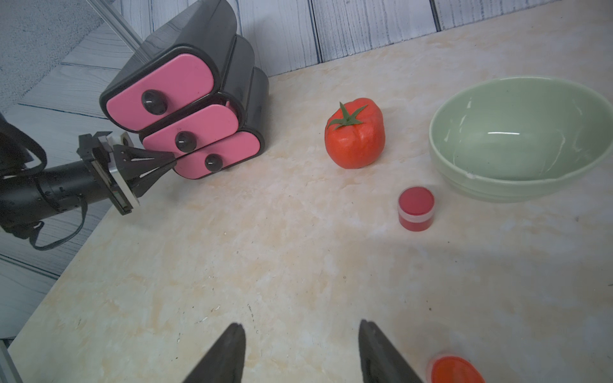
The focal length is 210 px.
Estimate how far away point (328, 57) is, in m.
0.474
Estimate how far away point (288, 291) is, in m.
0.247
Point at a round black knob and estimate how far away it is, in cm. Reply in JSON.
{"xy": [152, 99], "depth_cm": 28.6}
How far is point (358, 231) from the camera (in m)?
0.248
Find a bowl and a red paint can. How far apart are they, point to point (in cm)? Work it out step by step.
Bowl: at (522, 133), depth ≈ 20.4 cm
Red paint can: at (416, 201), depth ≈ 20.5 cm
Difference in the image plane ≈ 11.8 cm
Depth difference = 20.5 - 20.4 = 0.1 cm
Total distance = sqrt(difference in the image plane^2 + depth difference^2) = sqrt(11.8^2 + 0.1^2) = 11.8 cm
